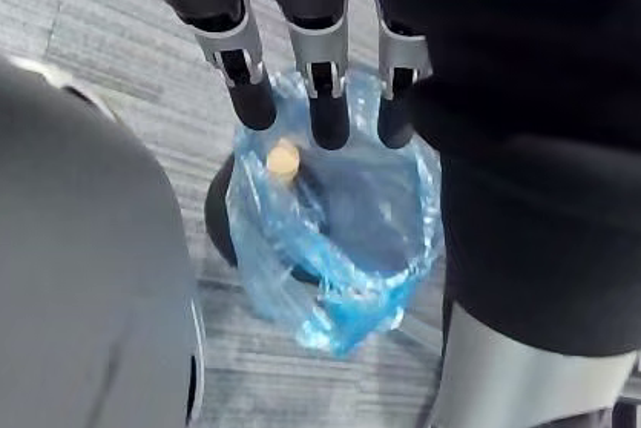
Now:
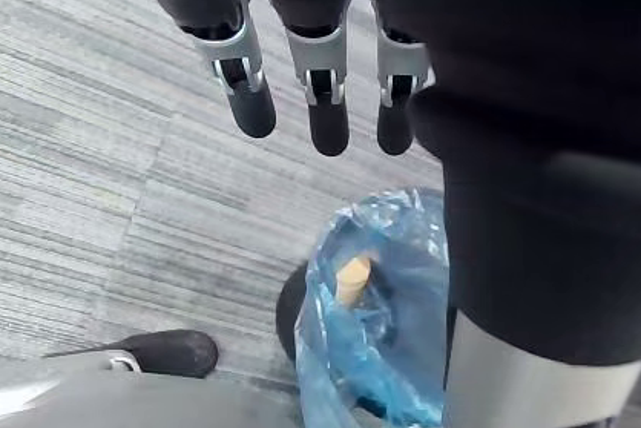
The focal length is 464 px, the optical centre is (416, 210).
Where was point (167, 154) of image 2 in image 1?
[62, 37]
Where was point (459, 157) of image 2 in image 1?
on the gripper
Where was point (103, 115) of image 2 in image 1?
out of view
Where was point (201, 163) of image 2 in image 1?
[103, 49]
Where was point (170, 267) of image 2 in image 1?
hidden
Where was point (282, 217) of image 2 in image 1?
[202, 111]
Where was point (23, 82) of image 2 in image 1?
out of view
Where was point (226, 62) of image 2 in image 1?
on the gripper
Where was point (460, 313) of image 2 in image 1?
on the gripper
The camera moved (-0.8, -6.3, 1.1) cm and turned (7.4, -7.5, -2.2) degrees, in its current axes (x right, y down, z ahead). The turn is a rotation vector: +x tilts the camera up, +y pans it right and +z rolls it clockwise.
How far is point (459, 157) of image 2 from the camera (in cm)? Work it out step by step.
Match in image 1: it moves with the camera, so can't triangulate
Depth ~ 6.3 cm
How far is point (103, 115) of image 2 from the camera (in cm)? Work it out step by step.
Match in image 1: out of view, so can't triangulate
Depth ~ 54.4 cm
